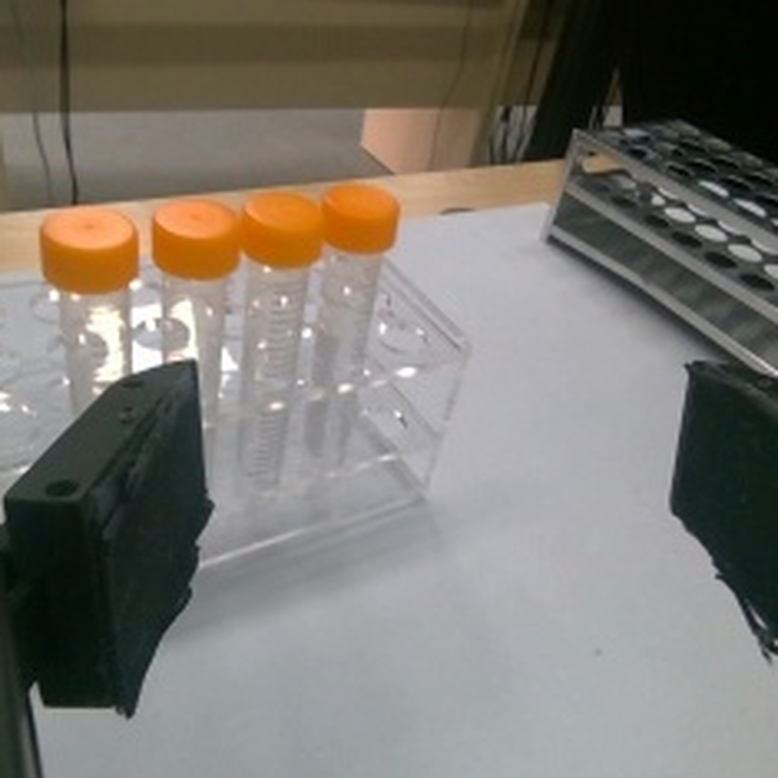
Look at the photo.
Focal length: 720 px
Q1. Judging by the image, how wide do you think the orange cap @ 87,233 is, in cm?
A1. Approx. 2.0 centimeters

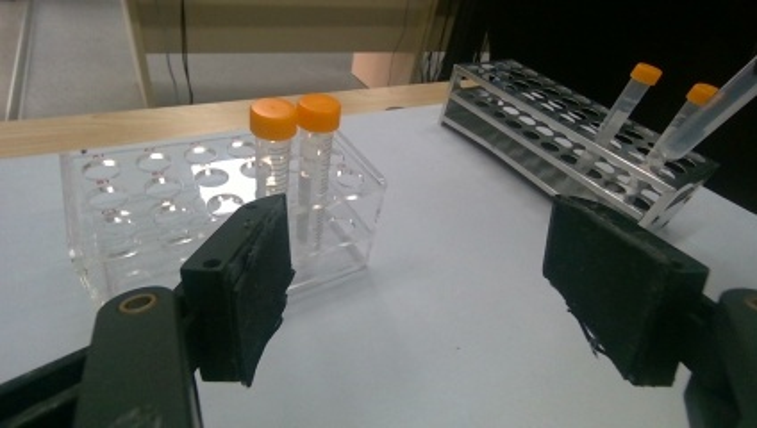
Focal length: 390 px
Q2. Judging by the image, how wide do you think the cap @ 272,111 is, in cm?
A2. Approx. 1.9 centimeters

